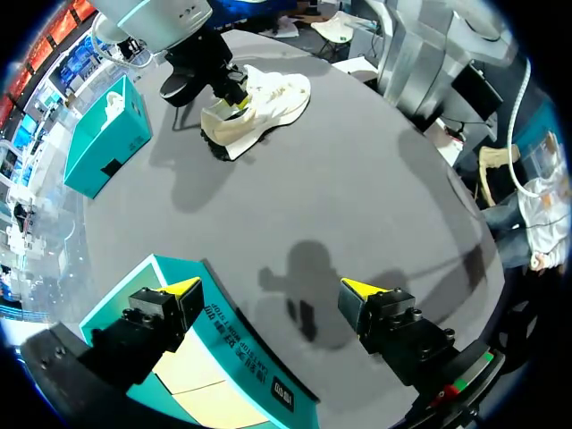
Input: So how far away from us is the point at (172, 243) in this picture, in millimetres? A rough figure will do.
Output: 334 millimeters
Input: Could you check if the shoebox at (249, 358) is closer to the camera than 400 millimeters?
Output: Yes
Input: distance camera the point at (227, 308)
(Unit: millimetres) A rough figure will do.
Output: 275 millimeters
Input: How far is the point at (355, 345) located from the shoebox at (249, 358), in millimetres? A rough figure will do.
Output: 189 millimeters
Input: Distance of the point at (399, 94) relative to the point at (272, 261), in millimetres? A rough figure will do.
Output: 837 millimeters
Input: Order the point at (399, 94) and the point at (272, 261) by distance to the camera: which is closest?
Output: The point at (272, 261)
